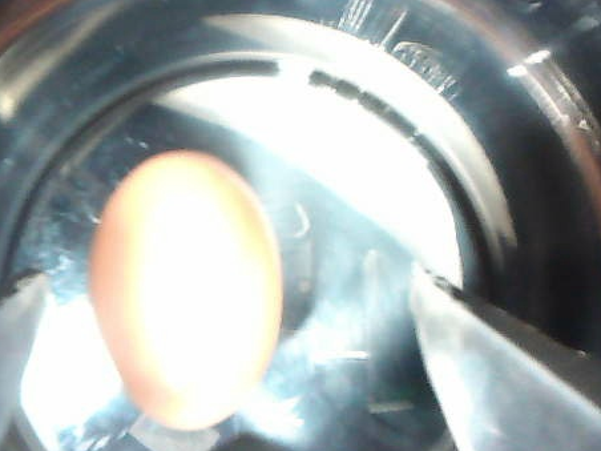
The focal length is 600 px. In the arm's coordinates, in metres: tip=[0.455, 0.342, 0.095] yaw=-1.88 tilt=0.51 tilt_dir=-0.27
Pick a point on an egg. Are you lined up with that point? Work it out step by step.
Egg: pixel (184, 262)
Going straight down, the gripper lands at: (240, 282)
Offset right in the image ≈ -0.011 m
Offset up in the image ≈ 0.004 m
Image right, in the arm's axes = (cos(yaw), sin(yaw)) = (cos(-1.88), sin(-1.88)) = (-0.304, -0.953)
Image up, in the arm's axes = (-sin(yaw), cos(yaw)) = (0.953, -0.304)
Move = offset right × image right + offset up × image up = -0.011 × (-0.304, -0.953) + 0.004 × (0.953, -0.304) = (0.007, 0.009) m
New position = tip + move = (0.455, 0.342) + (0.007, 0.009) = (0.462, 0.351) m
Distance to move = √(0.007² + 0.009²) = 0.011 m
Lined up (within 0.02 m)? 0.011 < 0.02, so yes
